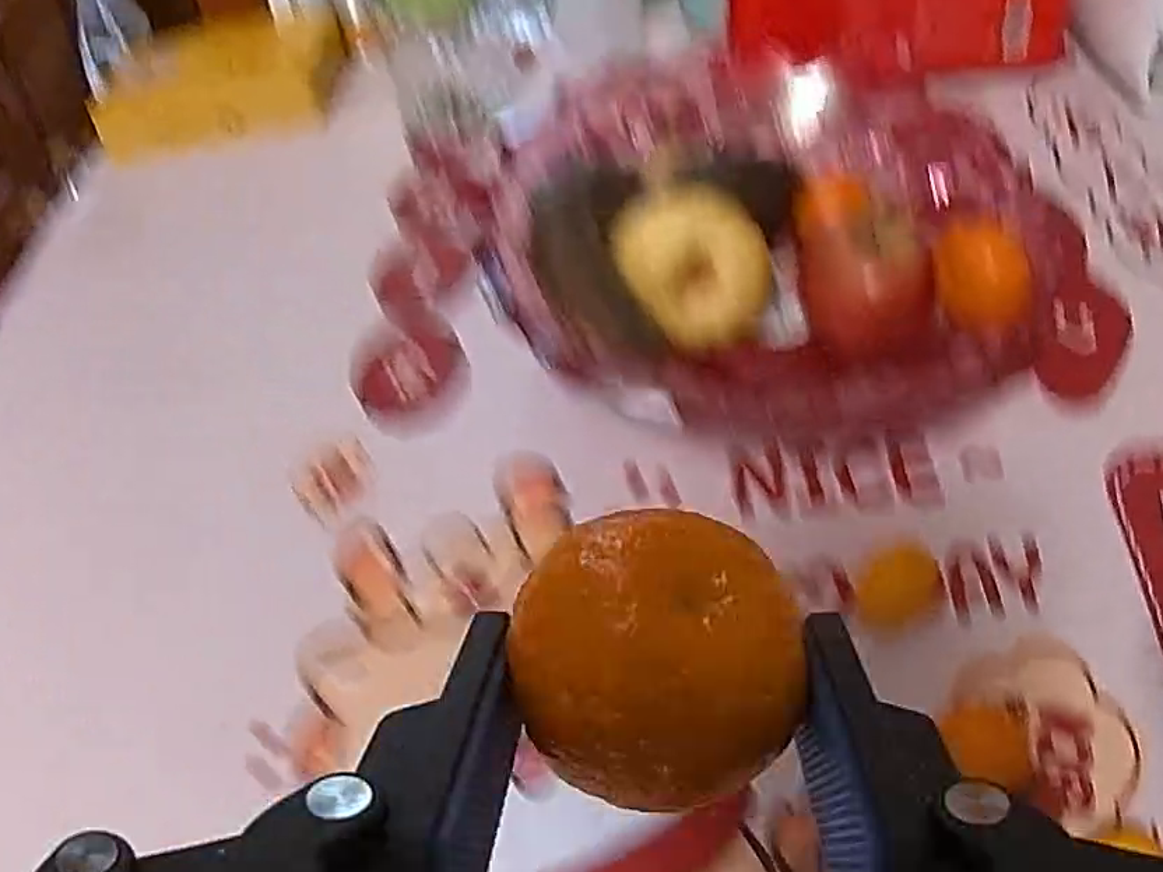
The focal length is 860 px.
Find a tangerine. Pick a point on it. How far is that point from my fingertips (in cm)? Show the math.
Where the fingertips would meet: pixel (641, 647), depth ≈ 13.1 cm
Tangerine: pixel (652, 632), depth ≈ 9.7 cm
Ahead = object depth - fingertip depth = 9.7 - 13.1 = -3.4 cm
Right of the fingertips ≈ 0.1 cm
Down from the fingertips ≈ -1.1 cm
Straight-line distance = sqrt(ahead^2 + right^2 + down^2) = sqrt((-3.4)^2 + 0.1^2 + (-1.1)^2) = 3.6 cm
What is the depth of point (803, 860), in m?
0.27
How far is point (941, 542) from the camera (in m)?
0.34
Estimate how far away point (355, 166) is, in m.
0.51
